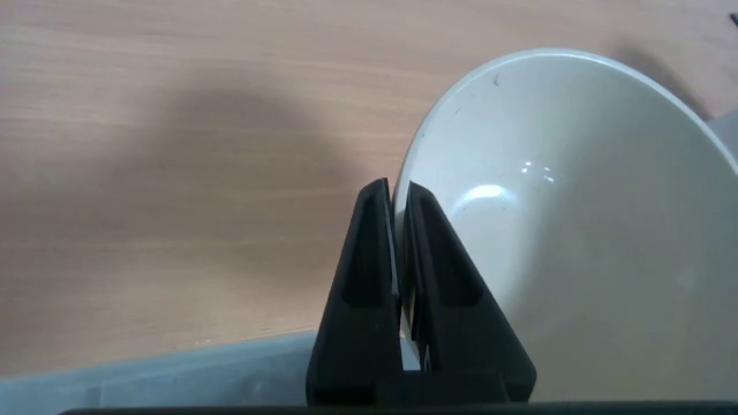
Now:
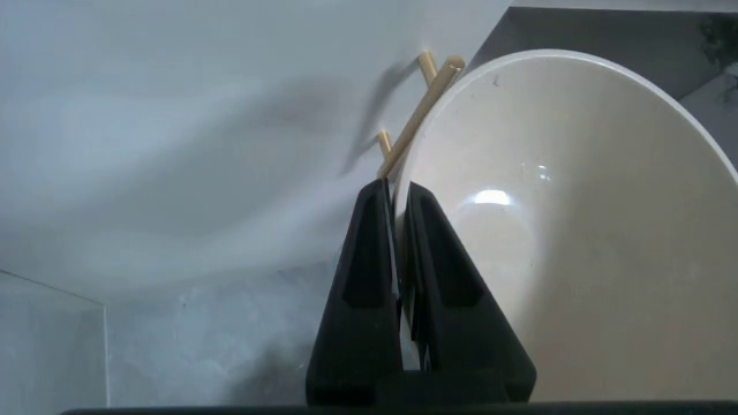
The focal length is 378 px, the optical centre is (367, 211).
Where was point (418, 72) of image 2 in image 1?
hidden
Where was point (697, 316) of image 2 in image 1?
out of view
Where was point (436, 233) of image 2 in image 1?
on the gripper
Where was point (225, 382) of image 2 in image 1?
out of view
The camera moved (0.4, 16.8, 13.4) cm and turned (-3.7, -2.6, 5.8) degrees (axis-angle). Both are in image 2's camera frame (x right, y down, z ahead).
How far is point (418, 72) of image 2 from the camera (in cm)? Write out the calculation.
In image 1: hidden, so can't triangulate
Depth ≈ 25.1 cm
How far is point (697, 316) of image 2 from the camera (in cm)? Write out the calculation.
In image 1: out of view, so can't triangulate
Depth ≈ 14.8 cm
